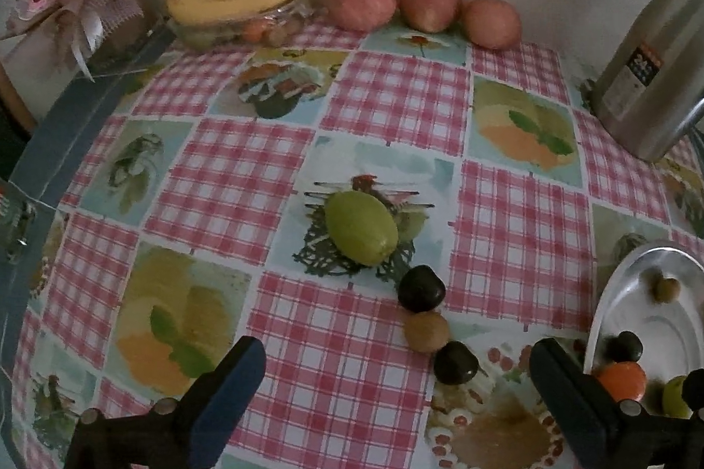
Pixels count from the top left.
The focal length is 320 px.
Input: Sorting detections by x ascending, would the steel kettle come before or after an object sitting exactly at the image centre?
[A] after
[B] before
Output: A
Input: Sliding the green fruit near column 362, row 227 away from the steel kettle? Push it left or right, as the camera sees it?
[A] right
[B] left
Output: B
